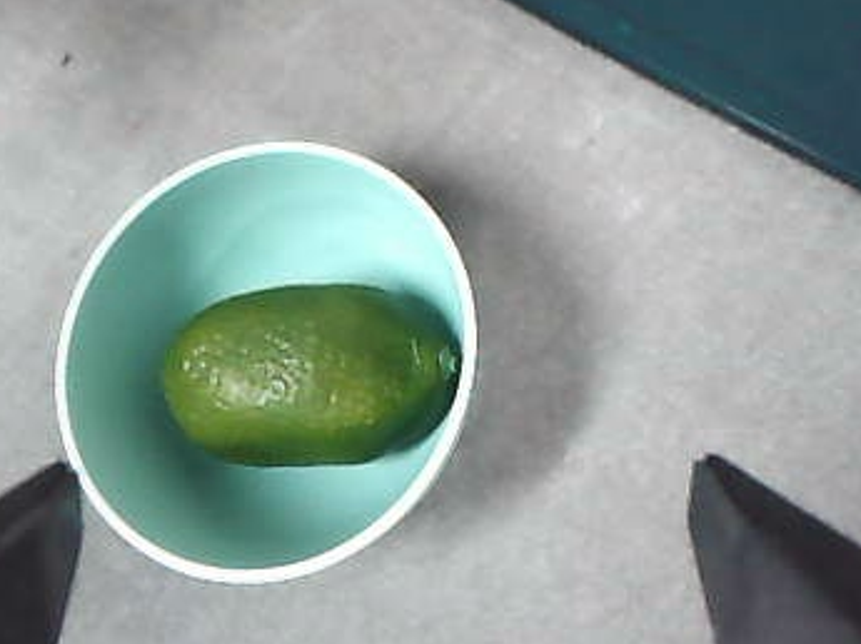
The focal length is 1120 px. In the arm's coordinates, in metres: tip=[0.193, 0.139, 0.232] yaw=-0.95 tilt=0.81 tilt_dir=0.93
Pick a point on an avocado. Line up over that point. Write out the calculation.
Avocado: pixel (310, 370)
Where the gripper would land: (614, 619)
Offset right in the picture ≈ -0.069 m
Offset up in the picture ≈ 0.059 m
Picture right, in the arm's axes = (cos(yaw), sin(yaw)) = (cos(-0.95), sin(-0.95)) = (0.582, -0.813)
Picture up, in the arm's axes = (-sin(yaw), cos(yaw)) = (0.813, 0.582)
Move = offset right * picture right + offset up * picture up = -0.069 * (0.582, -0.813) + 0.059 * (0.813, 0.582) = (0.008, 0.090) m
Goal = tip + move = (0.193, 0.139) + (0.008, 0.090) = (0.201, 0.229) m
Distance to move = sqrt(0.008^2 + 0.090^2) = 0.090 m
Lined up before the move (within 0.02 m)? 0.090 >= 0.02, so no
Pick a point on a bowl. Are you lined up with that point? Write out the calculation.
Bowl: pixel (128, 308)
Where the gripper would land: (614, 619)
Offset right in the picture ≈ -0.130 m
Offset up in the picture ≈ 0.084 m
Picture right, in the arm's axes = (cos(yaw), sin(yaw)) = (cos(-0.95), sin(-0.95)) = (0.582, -0.813)
Picture up, in the arm's axes = (-sin(yaw), cos(yaw)) = (0.813, 0.582)
Move = offset right * picture right + offset up * picture up = -0.130 * (0.582, -0.813) + 0.084 * (0.813, 0.582) = (-0.007, 0.155) m
Goal = tip + move = (0.193, 0.139) + (-0.007, 0.155) = (0.186, 0.294) m
Distance to move = sqrt((-0.007)^2 + 0.155^2) = 0.155 m
Lined up (within 0.02 m)? 0.155 >= 0.02, so no
